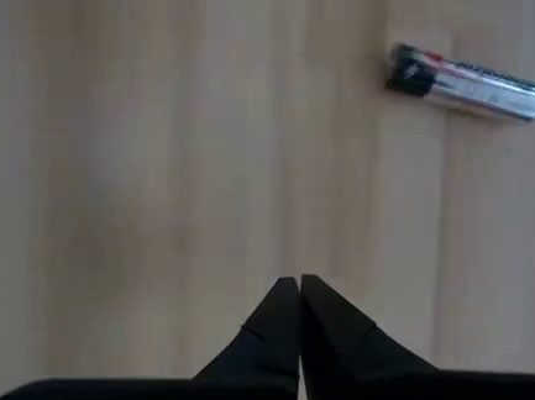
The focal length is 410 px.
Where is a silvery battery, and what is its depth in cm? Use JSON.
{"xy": [463, 85], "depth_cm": 13.9}
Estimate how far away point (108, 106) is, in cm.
13.5
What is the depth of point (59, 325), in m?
0.144
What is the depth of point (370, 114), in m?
0.140
